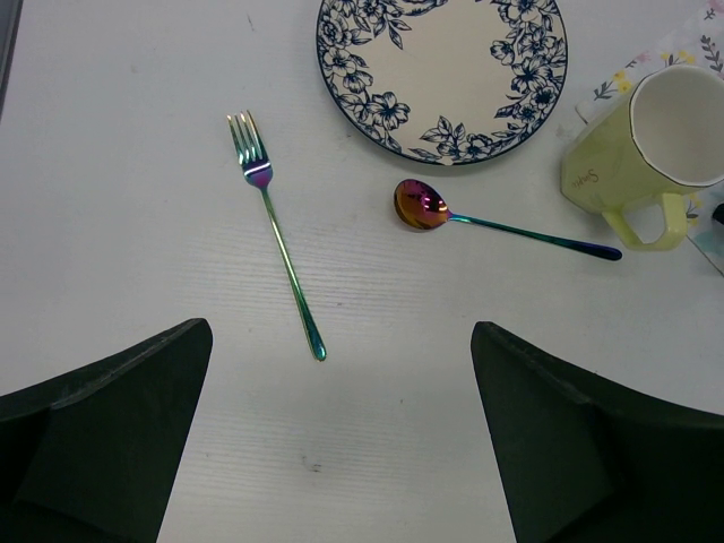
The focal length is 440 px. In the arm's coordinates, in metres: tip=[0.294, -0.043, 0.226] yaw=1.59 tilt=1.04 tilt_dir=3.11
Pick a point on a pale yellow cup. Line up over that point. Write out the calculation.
Pale yellow cup: at (654, 152)
Going straight down, the gripper lands at: (326, 340)
Offset right in the image ≈ 0.223 m
Offset up in the image ≈ 0.130 m
Image right, in the arm's axes = (cos(yaw), sin(yaw)) = (cos(1.59), sin(1.59)) = (-0.019, 1.000)
Image up, in the arm's axes = (-sin(yaw), cos(yaw)) = (-1.000, -0.019)
Move = offset right × image right + offset up × image up = 0.223 × (-0.019, 1.000) + 0.130 × (-1.000, -0.019) = (-0.134, 0.221) m
New position = tip + move = (0.294, -0.043) + (-0.134, 0.221) = (0.160, 0.178) m
Length of the move = √((-0.134)² + 0.221²) = 0.258 m
Lined up before the move (within 0.02 m)? 0.258 ≥ 0.02, so no
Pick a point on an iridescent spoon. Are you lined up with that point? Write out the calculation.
Iridescent spoon: at (421, 208)
Going straight down, the gripper lands at: (326, 340)
Offset right in the image ≈ 0.072 m
Offset up in the image ≈ 0.105 m
Image right, in the arm's axes = (cos(yaw), sin(yaw)) = (cos(1.59), sin(1.59)) = (-0.019, 1.000)
Image up, in the arm's axes = (-sin(yaw), cos(yaw)) = (-1.000, -0.019)
Move = offset right × image right + offset up × image up = 0.072 × (-0.019, 1.000) + 0.105 × (-1.000, -0.019) = (-0.106, 0.070) m
New position = tip + move = (0.294, -0.043) + (-0.106, 0.070) = (0.188, 0.027) m
Length of the move = √((-0.106)² + 0.070²) = 0.127 m
Lined up (within 0.02 m)? 0.127 ≥ 0.02, so no
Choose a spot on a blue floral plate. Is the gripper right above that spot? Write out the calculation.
Blue floral plate: at (448, 84)
Going straight down, the gripper lands at: (326, 340)
Offset right in the image ≈ 0.101 m
Offset up in the image ≈ 0.224 m
Image right, in the arm's axes = (cos(yaw), sin(yaw)) = (cos(1.59), sin(1.59)) = (-0.019, 1.000)
Image up, in the arm's axes = (-sin(yaw), cos(yaw)) = (-1.000, -0.019)
Move = offset right × image right + offset up × image up = 0.101 × (-0.019, 1.000) + 0.224 × (-1.000, -0.019) = (-0.226, 0.097) m
New position = tip + move = (0.294, -0.043) + (-0.226, 0.097) = (0.068, 0.054) m
Length of the move = √((-0.226)² + 0.097²) = 0.246 m
Lined up (within 0.02 m)? 0.246 ≥ 0.02, so no
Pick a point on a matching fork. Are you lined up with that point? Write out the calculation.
Matching fork: at (255, 163)
Going straight down, the gripper lands at: (326, 340)
Offset right in the image ≈ -0.063 m
Offset up in the image ≈ 0.145 m
Image right, in the arm's axes = (cos(yaw), sin(yaw)) = (cos(1.59), sin(1.59)) = (-0.019, 1.000)
Image up, in the arm's axes = (-sin(yaw), cos(yaw)) = (-1.000, -0.019)
Move = offset right × image right + offset up × image up = -0.063 × (-0.019, 1.000) + 0.145 × (-1.000, -0.019) = (-0.144, -0.066) m
New position = tip + move = (0.294, -0.043) + (-0.144, -0.066) = (0.150, -0.109) m
Length of the move = √((-0.144)² + (-0.066)²) = 0.158 m
Lined up (within 0.02 m)? 0.158 ≥ 0.02, so no
